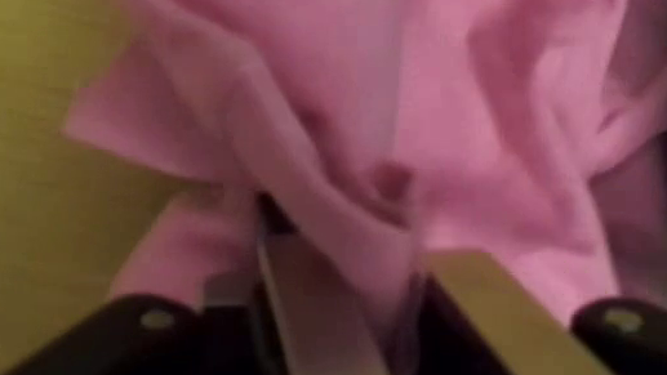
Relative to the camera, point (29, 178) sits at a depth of 24.3 cm.
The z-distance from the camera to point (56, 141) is 24.3 cm.
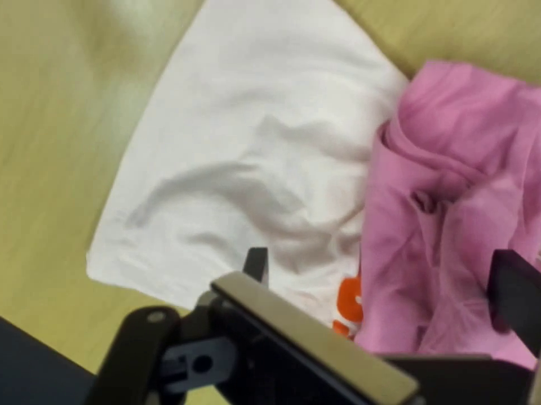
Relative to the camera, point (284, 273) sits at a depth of 31.2 cm.
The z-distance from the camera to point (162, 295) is 34.0 cm.
